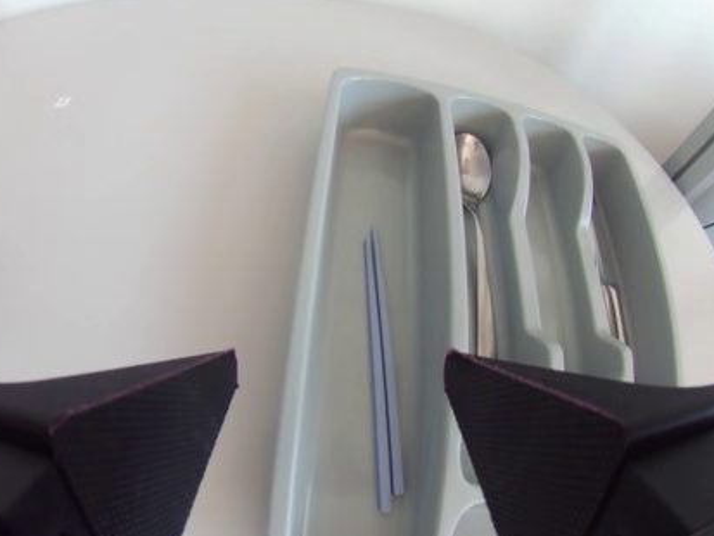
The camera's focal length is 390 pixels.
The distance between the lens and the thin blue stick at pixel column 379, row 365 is 23.7 centimetres.
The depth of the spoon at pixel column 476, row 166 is 30.2 centimetres.
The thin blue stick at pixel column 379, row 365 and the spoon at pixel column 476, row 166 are 17.7 centimetres apart.
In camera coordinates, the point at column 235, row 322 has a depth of 23.7 centimetres.
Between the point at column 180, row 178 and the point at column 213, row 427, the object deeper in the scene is the point at column 180, row 178.
